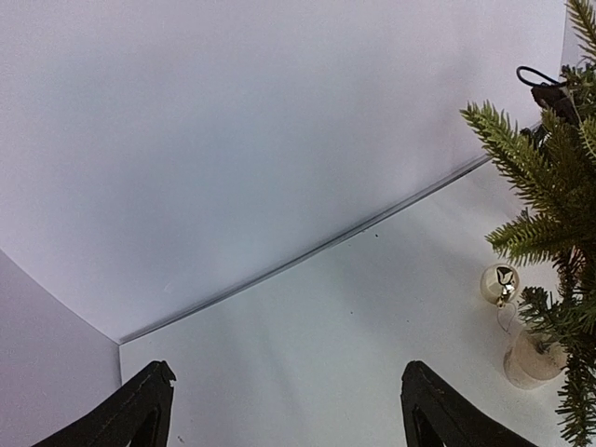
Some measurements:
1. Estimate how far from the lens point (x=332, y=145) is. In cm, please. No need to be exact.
42 centimetres
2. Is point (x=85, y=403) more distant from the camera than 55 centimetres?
No
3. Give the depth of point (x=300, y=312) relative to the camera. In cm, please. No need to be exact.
45 centimetres
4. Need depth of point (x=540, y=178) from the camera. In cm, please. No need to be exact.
14 centimetres
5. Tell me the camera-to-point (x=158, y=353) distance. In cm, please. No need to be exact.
45 centimetres
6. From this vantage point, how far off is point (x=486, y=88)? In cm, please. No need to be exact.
47 centimetres
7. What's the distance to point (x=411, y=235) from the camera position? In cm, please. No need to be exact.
49 centimetres
